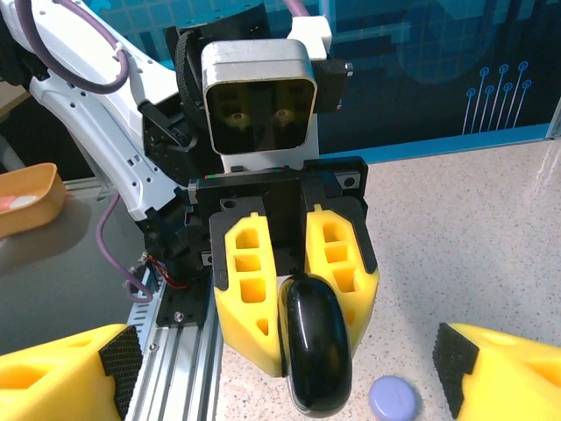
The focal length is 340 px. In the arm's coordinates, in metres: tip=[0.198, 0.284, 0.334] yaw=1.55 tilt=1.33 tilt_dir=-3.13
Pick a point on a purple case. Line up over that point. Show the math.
Purple case: at (394, 399)
Spot straight below the gripper: (294, 373)
Error right in the picture ≈ 0.077 m
Error up in the picture ≈ 0.099 m (measured in the arm's xy plane; from this camera angle, the point appears below the landing spot)
Picture right, in the arm's axes = (cos(yaw), sin(yaw)) = (cos(1.55), sin(1.55)) = (0.021, 1.000)
Picture up, in the arm's axes = (-sin(yaw), cos(yaw)) = (-1.000, 0.021)
Move = error right × picture right + error up × picture up = 0.077 × (0.021, 1.000) + 0.099 × (-1.000, 0.021) = (-0.097, 0.079) m
New position = tip + move = (0.198, 0.284) + (-0.097, 0.079) = (0.101, 0.363) m
Length of the move = √((-0.097)² + 0.079²) = 0.125 m
Lined up to begin with (within 0.02 m)? 0.125 ≥ 0.02, so no
